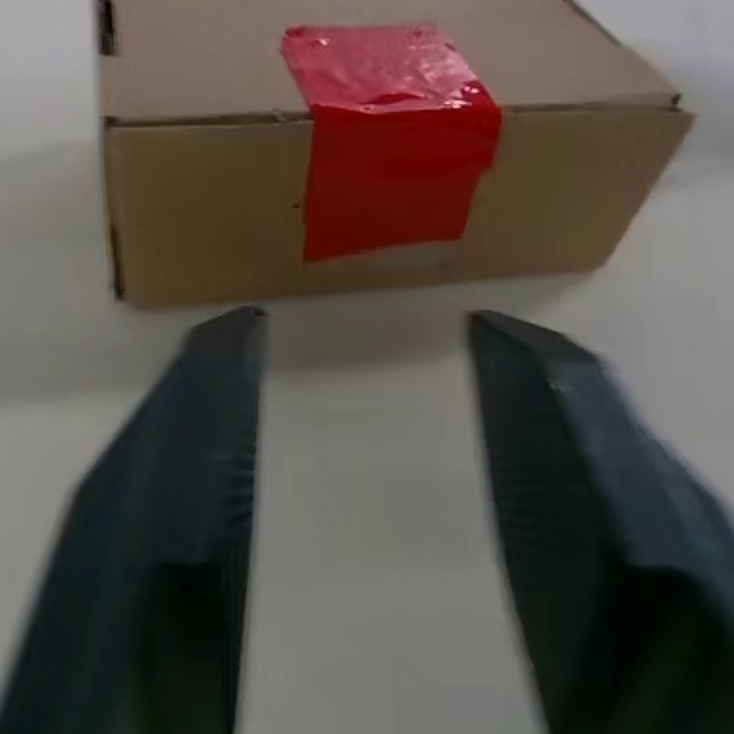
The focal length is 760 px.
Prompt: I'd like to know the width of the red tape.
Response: The width of the red tape is 46 millimeters.

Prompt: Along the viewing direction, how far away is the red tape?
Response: The red tape sits 177 millimeters from the camera.

